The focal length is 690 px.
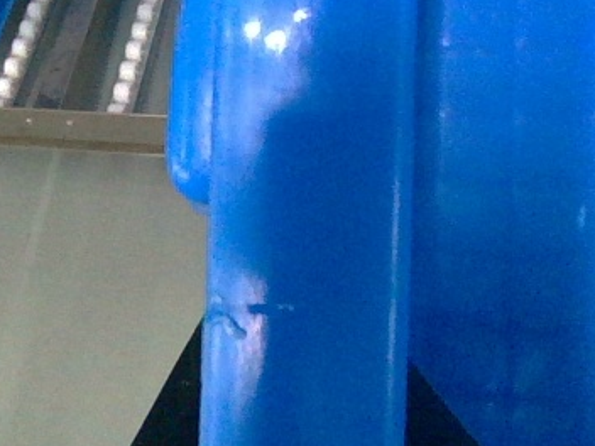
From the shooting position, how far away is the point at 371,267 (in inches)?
2.49

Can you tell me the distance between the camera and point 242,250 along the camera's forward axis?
6.2 centimetres

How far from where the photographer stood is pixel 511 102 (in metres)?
0.220

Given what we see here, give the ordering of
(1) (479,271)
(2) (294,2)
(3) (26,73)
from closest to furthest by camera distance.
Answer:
1. (2) (294,2)
2. (1) (479,271)
3. (3) (26,73)

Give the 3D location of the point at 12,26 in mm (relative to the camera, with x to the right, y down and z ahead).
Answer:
(-421, -292, 952)

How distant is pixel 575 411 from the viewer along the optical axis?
21.2 cm

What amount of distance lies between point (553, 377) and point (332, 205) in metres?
0.171

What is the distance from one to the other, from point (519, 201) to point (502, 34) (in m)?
0.054

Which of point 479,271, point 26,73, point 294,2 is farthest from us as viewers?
point 26,73

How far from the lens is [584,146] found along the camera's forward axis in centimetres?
21.8

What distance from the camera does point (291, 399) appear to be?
0.205 feet

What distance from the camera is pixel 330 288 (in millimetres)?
63

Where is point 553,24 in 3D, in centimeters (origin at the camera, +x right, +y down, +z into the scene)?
(8.0, -6.3, 22.2)

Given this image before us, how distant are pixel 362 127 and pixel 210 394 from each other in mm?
28

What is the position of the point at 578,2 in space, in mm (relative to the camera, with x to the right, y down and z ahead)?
(88, -70, 223)

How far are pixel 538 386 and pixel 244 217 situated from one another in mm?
172

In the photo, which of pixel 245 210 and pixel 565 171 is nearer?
pixel 245 210

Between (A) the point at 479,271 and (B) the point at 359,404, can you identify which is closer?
(B) the point at 359,404

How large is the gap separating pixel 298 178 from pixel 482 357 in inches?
6.52

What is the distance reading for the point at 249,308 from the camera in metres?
0.063

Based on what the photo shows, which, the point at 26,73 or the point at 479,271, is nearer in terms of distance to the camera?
the point at 479,271

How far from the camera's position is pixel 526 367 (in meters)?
0.211
